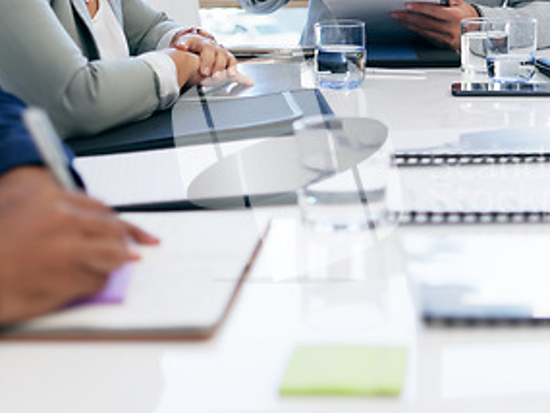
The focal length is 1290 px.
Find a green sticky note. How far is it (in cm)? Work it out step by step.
Pixel: (346, 371)
Endpoints: (282, 377), (406, 367)
Span in pixels = √((406 − 282)² + (377 − 367)²) = 124 px
Physical span ≈ 7.8 cm
Depth = focal length × physical span ÷ span in pixels = 1290 × 7.8 ÷ 124 = 81.1 cm
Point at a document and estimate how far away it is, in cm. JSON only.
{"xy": [549, 192], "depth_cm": 111.5}
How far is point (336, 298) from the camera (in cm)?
91.3
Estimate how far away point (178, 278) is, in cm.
91.2
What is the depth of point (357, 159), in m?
1.075
